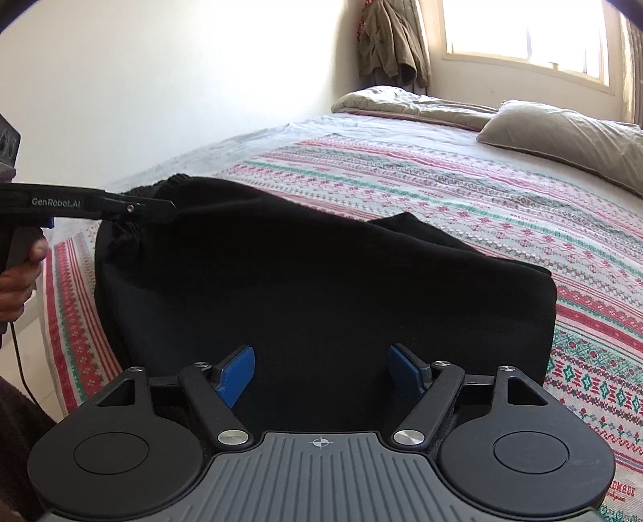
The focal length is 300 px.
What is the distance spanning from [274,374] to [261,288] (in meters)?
0.06

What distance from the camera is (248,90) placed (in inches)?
56.27

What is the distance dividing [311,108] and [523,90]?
1.58 m

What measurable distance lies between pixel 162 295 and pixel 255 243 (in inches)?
2.75

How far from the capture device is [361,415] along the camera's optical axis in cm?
12.6

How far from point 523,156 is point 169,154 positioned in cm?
144.4

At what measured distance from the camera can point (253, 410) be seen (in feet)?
0.42

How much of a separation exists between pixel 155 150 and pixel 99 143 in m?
0.30

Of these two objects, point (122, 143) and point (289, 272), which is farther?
point (122, 143)

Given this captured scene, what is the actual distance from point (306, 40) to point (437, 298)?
2.11 m

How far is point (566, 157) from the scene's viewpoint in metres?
0.53

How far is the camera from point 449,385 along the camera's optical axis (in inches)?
3.10

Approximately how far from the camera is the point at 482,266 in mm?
159

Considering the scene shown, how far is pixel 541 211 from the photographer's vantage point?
323mm

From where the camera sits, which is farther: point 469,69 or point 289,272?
point 469,69

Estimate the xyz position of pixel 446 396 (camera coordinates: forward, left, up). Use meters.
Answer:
(0.073, -0.034, -0.033)

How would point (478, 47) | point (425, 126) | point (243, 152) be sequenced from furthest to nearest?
point (478, 47)
point (425, 126)
point (243, 152)

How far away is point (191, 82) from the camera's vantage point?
1.16m

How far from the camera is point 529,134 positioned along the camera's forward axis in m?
0.59

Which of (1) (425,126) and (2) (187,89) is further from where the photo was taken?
(2) (187,89)

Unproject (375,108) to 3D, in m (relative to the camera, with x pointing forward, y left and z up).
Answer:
(1.075, -0.211, 0.692)

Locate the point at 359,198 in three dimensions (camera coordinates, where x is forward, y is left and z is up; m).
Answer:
(0.374, -0.046, 0.101)

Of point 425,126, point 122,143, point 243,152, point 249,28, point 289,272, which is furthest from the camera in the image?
point 249,28
